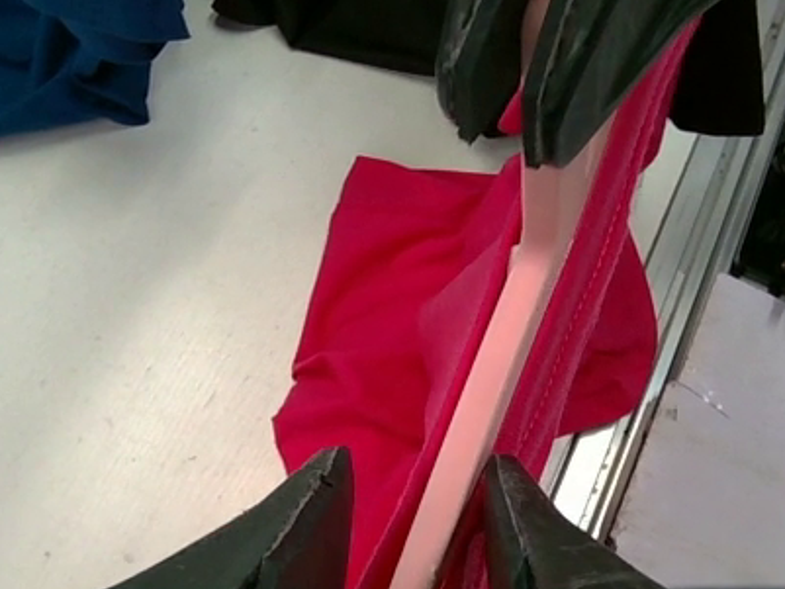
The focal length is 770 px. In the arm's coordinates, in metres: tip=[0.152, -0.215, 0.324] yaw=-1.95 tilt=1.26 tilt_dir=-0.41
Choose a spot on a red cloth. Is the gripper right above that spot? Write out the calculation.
Red cloth: pixel (412, 272)
Going straight down, the gripper lands at: (415, 469)
Gap right in the image ≈ 0.009 m
Gap up in the image ≈ 0.211 m
Image right, in the arm's axes = (cos(yaw), sin(yaw)) = (cos(-1.95), sin(-1.95)) = (-0.370, -0.929)
Image up, in the arm's axes = (-sin(yaw), cos(yaw)) = (0.929, -0.370)
Move = gap right × image right + gap up × image up = 0.009 × (-0.370, -0.929) + 0.211 × (0.929, -0.370) = (0.193, -0.086) m
New position = tip + move = (0.152, -0.215) + (0.193, -0.086) = (0.345, -0.301) m
Length of the move = √(0.193² + (-0.086)²) = 0.211 m
Lined up (within 0.02 m)? 0.211 ≥ 0.02, so no
